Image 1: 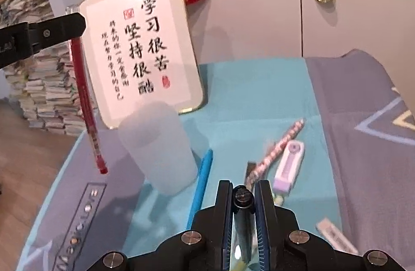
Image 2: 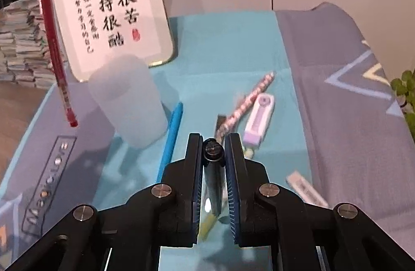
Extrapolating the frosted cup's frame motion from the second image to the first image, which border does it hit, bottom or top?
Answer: bottom
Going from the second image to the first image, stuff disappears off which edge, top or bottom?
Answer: bottom
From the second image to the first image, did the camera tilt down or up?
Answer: up
